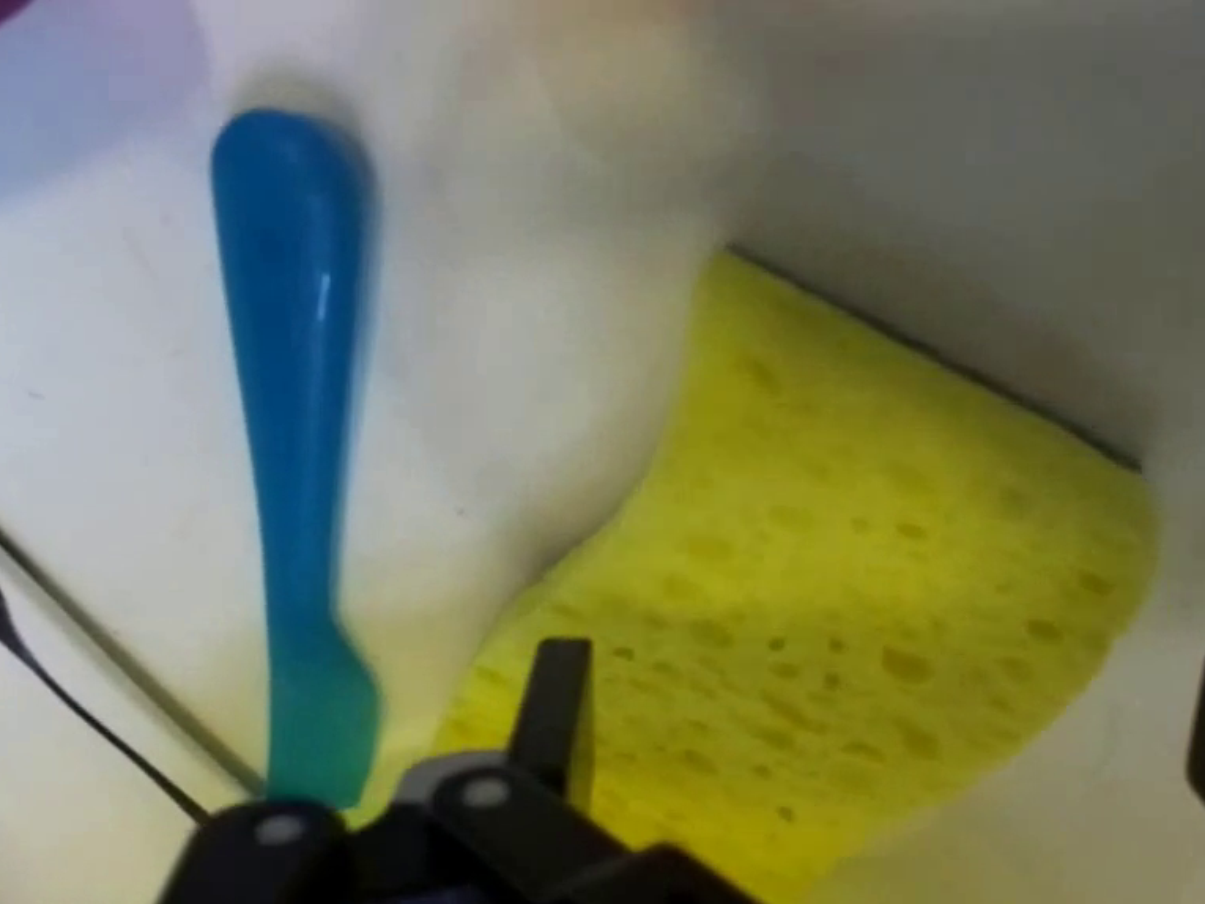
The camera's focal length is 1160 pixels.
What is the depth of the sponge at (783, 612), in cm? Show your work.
Real span ≈ 6.9 cm
Opposite edges: (618, 514), (1019, 752)
Span in the image = √((1019 - 618)² + (752 - 514)²) = 466 px
Distance from the camera = focal length · real span / span in the image = 1160 · 6.9 / 466 = 17.2 cm
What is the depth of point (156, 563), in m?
0.218
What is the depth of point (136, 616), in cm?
22.7
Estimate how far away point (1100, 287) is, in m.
0.154
